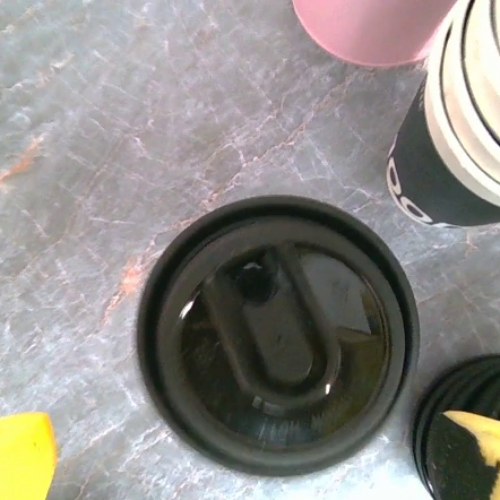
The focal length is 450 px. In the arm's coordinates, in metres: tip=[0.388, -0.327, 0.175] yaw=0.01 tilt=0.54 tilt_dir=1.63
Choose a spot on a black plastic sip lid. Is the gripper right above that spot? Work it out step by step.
Black plastic sip lid: at (278, 322)
Spot straight below the gripper: (241, 402)
Offset right in the image ≈ 0.011 m
Offset up in the image ≈ 0.023 m
Image right, in the arm's axes = (cos(yaw), sin(yaw)) = (cos(0.01), sin(0.01)) = (1.000, 0.010)
Image up, in the arm's axes = (-sin(yaw), cos(yaw)) = (-0.010, 1.000)
Move = offset right × image right + offset up × image up = 0.011 × (1.000, 0.010) + 0.023 × (-0.010, 1.000) = (0.011, 0.023) m
Goal = tip + move = (0.388, -0.327) + (0.011, 0.023) = (0.399, -0.304) m
Distance to move = √(0.011² + 0.023²) = 0.025 m
Lined up (within 0.02 m)? 0.025 ≥ 0.02, so no
